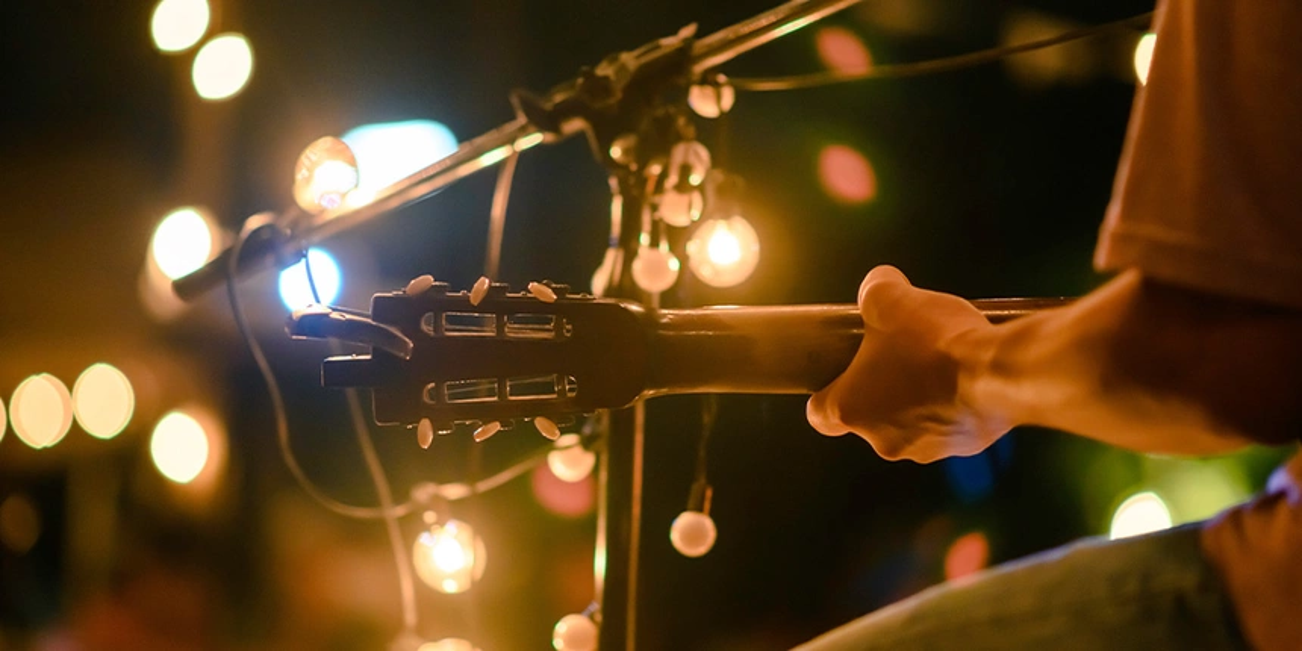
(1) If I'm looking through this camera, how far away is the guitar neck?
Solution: approximately 552 mm
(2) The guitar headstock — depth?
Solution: approximately 539 mm
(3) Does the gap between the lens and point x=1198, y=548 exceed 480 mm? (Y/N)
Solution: N
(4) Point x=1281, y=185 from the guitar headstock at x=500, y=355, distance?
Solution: approximately 383 mm
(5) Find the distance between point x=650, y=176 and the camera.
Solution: approximately 746 mm
